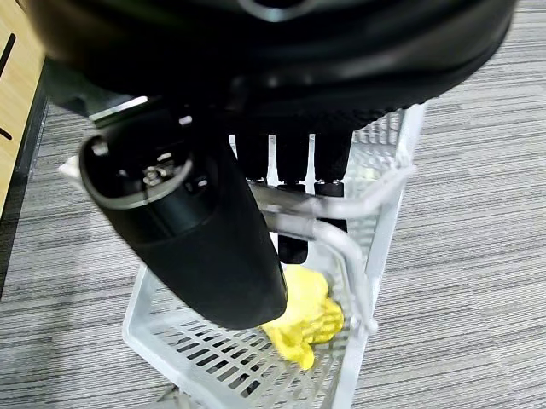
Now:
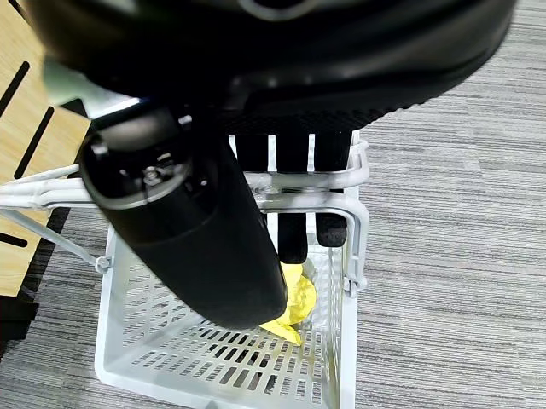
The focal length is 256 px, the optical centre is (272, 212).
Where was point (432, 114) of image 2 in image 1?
hidden
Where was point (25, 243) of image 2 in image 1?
out of view
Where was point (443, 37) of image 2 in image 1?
on the gripper
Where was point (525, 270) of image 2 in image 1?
[464, 220]
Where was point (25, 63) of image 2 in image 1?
out of view
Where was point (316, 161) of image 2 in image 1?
on the gripper
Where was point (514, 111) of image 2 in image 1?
hidden
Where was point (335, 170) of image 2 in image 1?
moved
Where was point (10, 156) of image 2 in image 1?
out of view
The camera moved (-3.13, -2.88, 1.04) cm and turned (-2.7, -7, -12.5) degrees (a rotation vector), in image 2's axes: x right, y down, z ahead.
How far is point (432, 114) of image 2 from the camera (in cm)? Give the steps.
Match in image 1: hidden, so can't triangulate
Depth by eye ≈ 78.9 cm
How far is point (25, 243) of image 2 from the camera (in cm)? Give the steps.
Match in image 1: out of view, so can't triangulate
Depth by eye ≈ 57.2 cm
